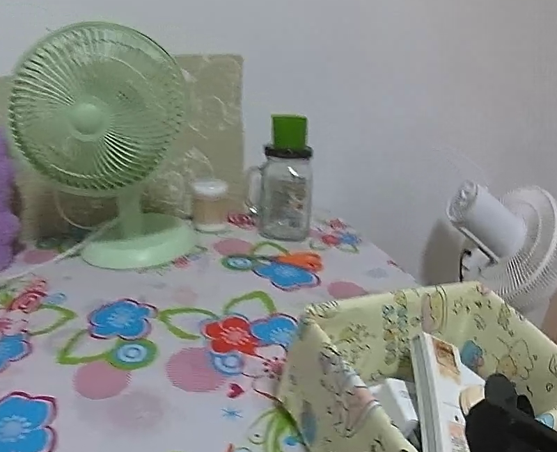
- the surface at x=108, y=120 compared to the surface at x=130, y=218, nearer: the surface at x=108, y=120
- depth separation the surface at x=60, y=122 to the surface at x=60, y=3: 12 cm
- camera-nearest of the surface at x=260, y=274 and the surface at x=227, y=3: the surface at x=260, y=274
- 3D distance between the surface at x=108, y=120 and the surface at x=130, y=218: 19 cm
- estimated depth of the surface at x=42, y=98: 41 cm
